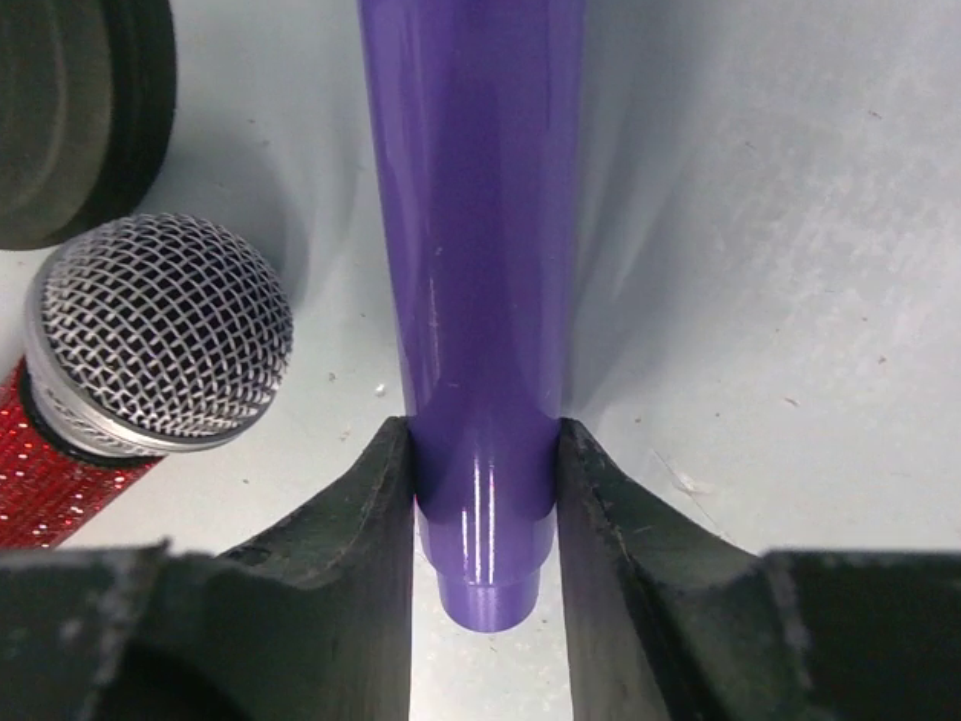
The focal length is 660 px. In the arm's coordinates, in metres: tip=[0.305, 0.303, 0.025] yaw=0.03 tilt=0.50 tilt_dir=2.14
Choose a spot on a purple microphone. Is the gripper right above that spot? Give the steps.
Purple microphone: at (484, 215)
Going straight down, the gripper lands at: (491, 432)
Offset right in the image: about 0.007 m
Offset up in the image: about 0.058 m
Image right, in the arm's axes = (cos(yaw), sin(yaw)) = (cos(0.03), sin(0.03)) = (1.000, 0.030)
Image up, in the arm's axes = (-sin(yaw), cos(yaw)) = (-0.030, 1.000)
Move = offset right * image right + offset up * image up = 0.007 * (1.000, 0.030) + 0.058 * (-0.030, 1.000) = (0.005, 0.058) m
Goal = tip + move = (0.305, 0.303) + (0.005, 0.058) = (0.310, 0.361) m
Distance to move = sqrt(0.005^2 + 0.058^2) = 0.058 m
Lined up (within 0.02 m)? 0.058 >= 0.02, so no
